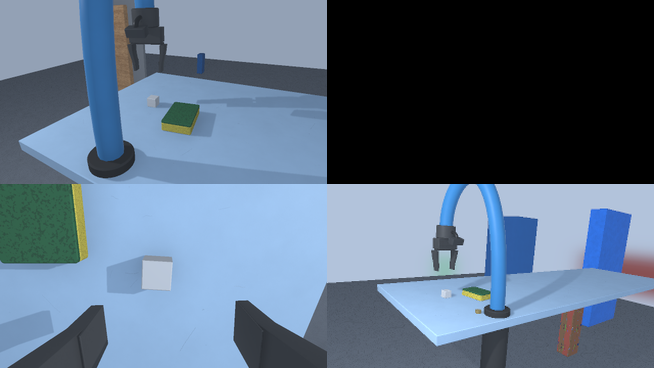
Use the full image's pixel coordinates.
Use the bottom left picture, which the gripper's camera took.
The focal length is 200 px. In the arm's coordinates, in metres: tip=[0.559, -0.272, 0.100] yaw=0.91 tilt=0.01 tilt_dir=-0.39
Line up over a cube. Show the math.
Cube: at (157, 273)
Where the gripper would land: (167, 279)
Error right in the picture: about -0.010 m
Error up in the picture: about 0.006 m
Picture right, in the arm's axes = (cos(yaw), sin(yaw)) = (cos(0.91), sin(0.91)) = (0.614, 0.790)
Picture up, in the arm's axes = (-sin(yaw), cos(yaw)) = (-0.790, 0.614)
Move = error right * picture right + error up * picture up = -0.010 * (0.614, 0.790) + 0.006 * (-0.790, 0.614) = (-0.011, -0.004) m
Goal = tip + move = (0.559, -0.272) + (-0.011, -0.004) = (0.548, -0.276) m
Distance to move = sqrt((-0.011)^2 + (-0.004)^2) = 0.012 m
Lined up before the move (within 0.02 m)? 0.012 < 0.02, so yes
